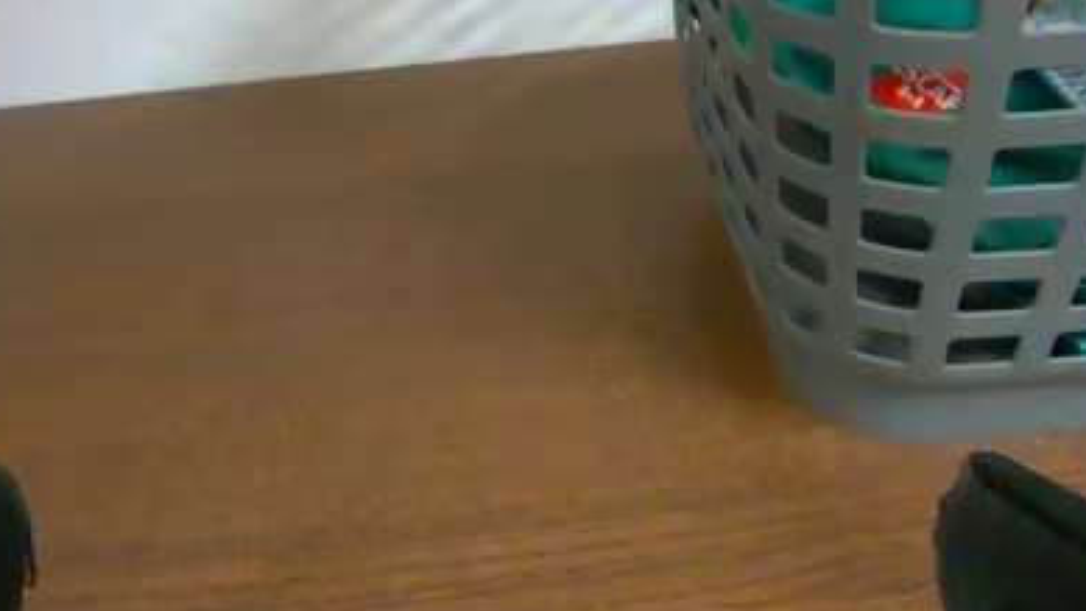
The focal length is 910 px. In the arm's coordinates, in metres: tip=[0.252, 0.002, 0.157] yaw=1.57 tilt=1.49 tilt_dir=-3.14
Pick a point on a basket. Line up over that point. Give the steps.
Basket: pixel (1042, 126)
Spot straight below the gripper: below the picture
Error right in the picture ≈ 0.136 m
Error up in the picture ≈ 0.141 m
Picture right, in the arm's axes = (cos(yaw), sin(yaw)) = (cos(1.57), sin(1.57)) = (0.001, 1.000)
Picture up, in the arm's axes = (-sin(yaw), cos(yaw)) = (-1.000, 0.001)
Move = error right × picture right + error up × picture up = 0.136 × (0.001, 1.000) + 0.141 × (-1.000, 0.001) = (-0.141, 0.136) m
Goal = tip + move = (0.252, 0.002) + (-0.141, 0.136) = (0.111, 0.138) m
Length of the move = √((-0.141)² + 0.136²) = 0.196 m
Lined up before moving (within 0.02 m)? 0.196 ≥ 0.02, so no
